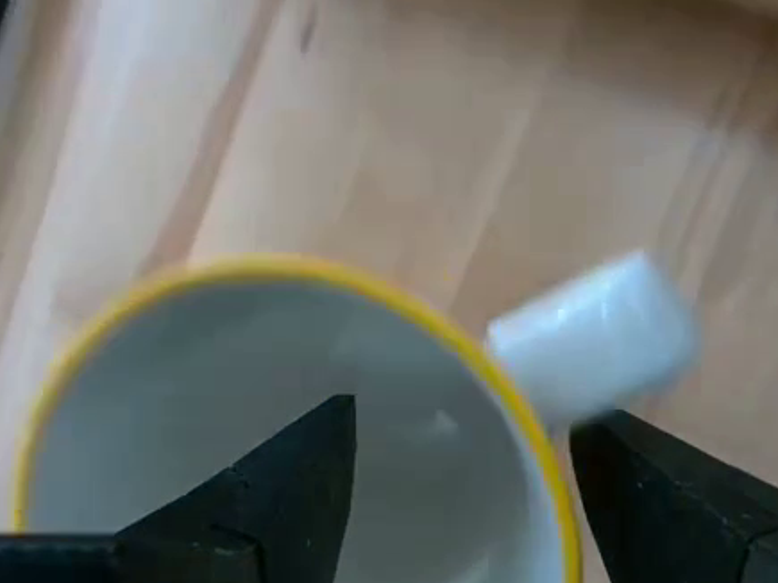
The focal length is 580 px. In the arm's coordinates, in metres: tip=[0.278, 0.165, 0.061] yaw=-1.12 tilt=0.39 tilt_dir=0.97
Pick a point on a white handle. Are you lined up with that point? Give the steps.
White handle: pixel (596, 344)
Spot straight below the gripper: (500, 381)
Error right in the picture ≈ 0.021 m
Error up in the picture ≈ 0.016 m
Picture right, in the arm's axes = (cos(yaw), sin(yaw)) = (cos(-1.12), sin(-1.12)) = (0.436, -0.900)
Picture up, in the arm's axes = (-sin(yaw), cos(yaw)) = (0.900, 0.436)
Move = error right · picture right + error up · picture up = 0.021 · (0.436, -0.900) + 0.016 · (0.900, 0.436) = (0.024, -0.012) m
Goal = tip + move = (0.278, 0.165) + (0.024, -0.012) = (0.302, 0.153) m
Distance to move = √(0.024² + (-0.012)²) = 0.027 m
Lined up (within 0.02 m)? 0.027 ≥ 0.02, so no
